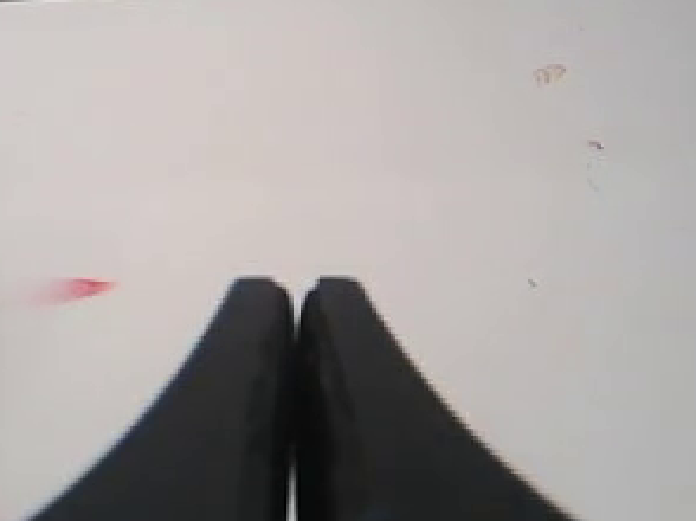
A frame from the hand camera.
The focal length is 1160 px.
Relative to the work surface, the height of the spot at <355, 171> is 0.000 m.
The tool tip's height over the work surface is 0.197 m.
